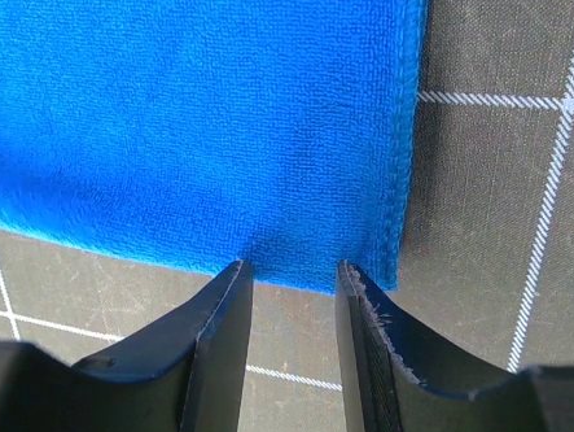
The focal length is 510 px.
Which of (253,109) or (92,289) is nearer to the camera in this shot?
(253,109)

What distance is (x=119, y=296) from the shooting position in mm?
207

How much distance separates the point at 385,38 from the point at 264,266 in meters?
0.077

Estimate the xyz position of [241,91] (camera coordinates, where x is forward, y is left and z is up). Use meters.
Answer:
(0.146, 0.013, 0.036)

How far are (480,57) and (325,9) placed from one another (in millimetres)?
42

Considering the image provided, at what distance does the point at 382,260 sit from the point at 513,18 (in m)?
0.073

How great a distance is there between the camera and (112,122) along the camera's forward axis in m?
0.161

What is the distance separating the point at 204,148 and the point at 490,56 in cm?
8.4

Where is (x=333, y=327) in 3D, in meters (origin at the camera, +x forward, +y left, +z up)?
(0.178, -0.016, -0.039)

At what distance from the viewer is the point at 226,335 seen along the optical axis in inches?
3.86

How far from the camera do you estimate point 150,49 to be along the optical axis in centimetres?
14.9

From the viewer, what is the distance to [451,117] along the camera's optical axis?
137mm

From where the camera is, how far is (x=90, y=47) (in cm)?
15.4

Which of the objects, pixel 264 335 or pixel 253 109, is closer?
pixel 253 109

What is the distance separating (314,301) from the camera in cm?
17.6

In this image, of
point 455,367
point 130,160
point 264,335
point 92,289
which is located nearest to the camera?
point 455,367

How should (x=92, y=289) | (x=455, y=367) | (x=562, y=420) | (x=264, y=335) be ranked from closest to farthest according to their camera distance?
(x=562, y=420)
(x=455, y=367)
(x=264, y=335)
(x=92, y=289)

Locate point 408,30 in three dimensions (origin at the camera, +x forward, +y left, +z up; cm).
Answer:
(12.7, -3.1, 4.7)

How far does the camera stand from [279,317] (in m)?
0.184

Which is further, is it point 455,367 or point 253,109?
point 253,109

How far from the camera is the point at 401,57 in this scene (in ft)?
0.425

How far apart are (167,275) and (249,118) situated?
77 millimetres

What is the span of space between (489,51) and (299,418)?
0.150 metres
